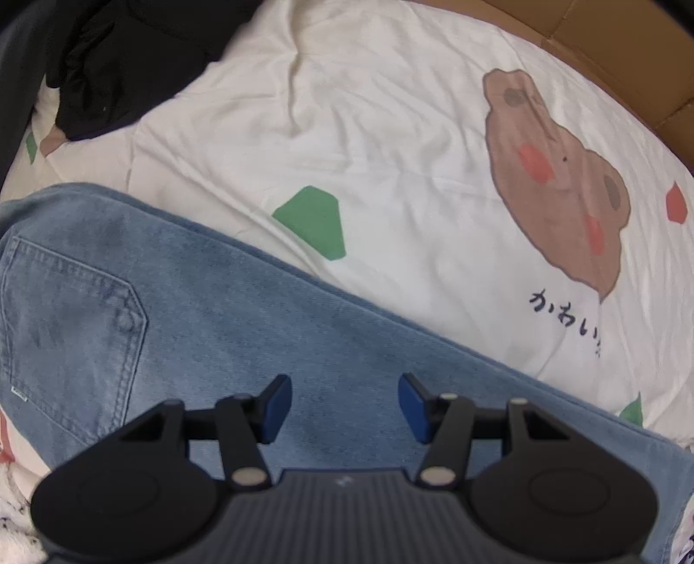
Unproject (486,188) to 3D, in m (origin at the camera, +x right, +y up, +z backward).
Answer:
(0.108, 0.084, -0.216)

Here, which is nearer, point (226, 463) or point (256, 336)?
point (226, 463)

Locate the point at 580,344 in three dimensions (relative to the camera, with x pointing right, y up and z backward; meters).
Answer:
(0.194, -0.038, -0.208)

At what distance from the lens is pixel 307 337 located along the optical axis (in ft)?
0.629

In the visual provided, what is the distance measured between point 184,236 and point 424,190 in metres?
0.165

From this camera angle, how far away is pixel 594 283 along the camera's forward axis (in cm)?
21.3

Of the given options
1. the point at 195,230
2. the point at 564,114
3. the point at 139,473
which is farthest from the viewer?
the point at 564,114

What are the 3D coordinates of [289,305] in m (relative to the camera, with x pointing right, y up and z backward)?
(-0.033, -0.004, -0.190)

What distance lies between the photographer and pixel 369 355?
7.61 inches

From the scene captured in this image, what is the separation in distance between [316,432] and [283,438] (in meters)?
0.022

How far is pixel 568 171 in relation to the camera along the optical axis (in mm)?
219

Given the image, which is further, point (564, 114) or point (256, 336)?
point (564, 114)

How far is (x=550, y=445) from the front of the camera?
0.060 m

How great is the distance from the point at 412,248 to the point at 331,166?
0.265 ft

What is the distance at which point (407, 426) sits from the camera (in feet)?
0.632

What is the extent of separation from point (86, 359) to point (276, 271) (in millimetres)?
164

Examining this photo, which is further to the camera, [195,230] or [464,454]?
[195,230]

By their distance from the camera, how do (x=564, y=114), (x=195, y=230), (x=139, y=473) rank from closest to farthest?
(x=139, y=473), (x=195, y=230), (x=564, y=114)

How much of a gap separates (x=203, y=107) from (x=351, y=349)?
0.219 meters

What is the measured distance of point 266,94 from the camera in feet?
0.688

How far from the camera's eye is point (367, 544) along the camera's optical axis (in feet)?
0.132

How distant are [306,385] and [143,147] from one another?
224 mm

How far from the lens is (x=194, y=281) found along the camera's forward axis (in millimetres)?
184
